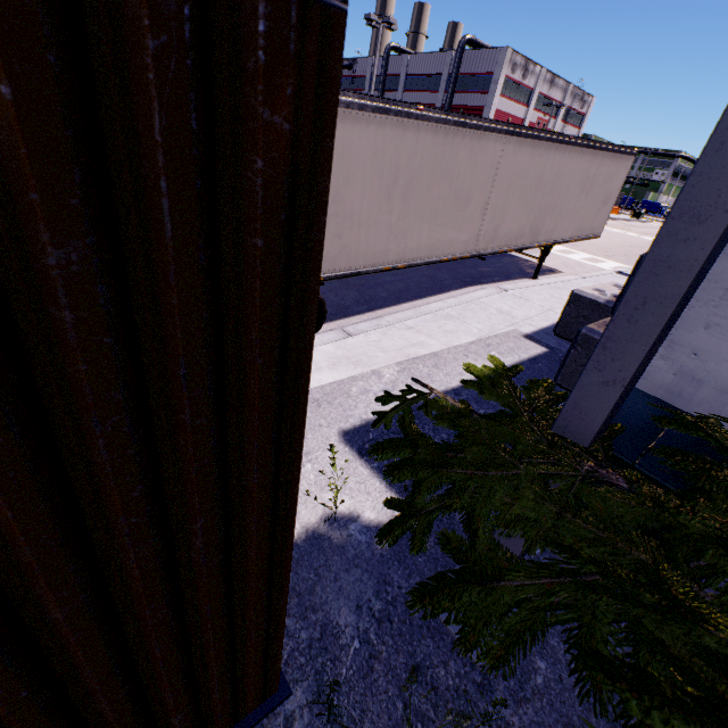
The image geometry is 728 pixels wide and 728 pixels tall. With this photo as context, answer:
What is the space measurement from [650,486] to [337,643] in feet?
6.90

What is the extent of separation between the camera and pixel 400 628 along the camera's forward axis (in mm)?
2484

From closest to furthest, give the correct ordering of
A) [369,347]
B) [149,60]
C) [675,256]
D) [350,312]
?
[149,60]
[675,256]
[369,347]
[350,312]

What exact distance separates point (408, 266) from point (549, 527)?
6.99 m

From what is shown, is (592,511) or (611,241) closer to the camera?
(592,511)

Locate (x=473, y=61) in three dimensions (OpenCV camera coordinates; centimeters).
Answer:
(1332, -3664, 4416)

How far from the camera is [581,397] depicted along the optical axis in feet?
5.46

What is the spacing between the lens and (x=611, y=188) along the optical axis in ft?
39.7

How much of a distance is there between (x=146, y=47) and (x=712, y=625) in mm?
1527

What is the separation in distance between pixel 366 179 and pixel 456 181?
2.38 metres

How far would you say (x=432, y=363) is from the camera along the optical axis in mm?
5762

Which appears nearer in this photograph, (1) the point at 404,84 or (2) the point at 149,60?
(2) the point at 149,60

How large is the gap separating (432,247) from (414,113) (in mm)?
2621

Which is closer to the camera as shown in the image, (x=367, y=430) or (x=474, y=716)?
(x=474, y=716)

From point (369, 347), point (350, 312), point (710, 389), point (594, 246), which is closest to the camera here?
point (710, 389)

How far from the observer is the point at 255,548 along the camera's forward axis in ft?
4.17

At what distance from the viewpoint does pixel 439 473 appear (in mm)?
1615

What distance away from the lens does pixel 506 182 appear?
8.55m

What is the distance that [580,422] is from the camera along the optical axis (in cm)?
169

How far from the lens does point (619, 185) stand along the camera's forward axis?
40.7 ft

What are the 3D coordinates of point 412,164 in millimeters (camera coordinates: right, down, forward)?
(879, -3631, 6621)

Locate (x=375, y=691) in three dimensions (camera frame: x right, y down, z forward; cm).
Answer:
(7, 198, 221)

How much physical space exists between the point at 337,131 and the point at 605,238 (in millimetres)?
29816
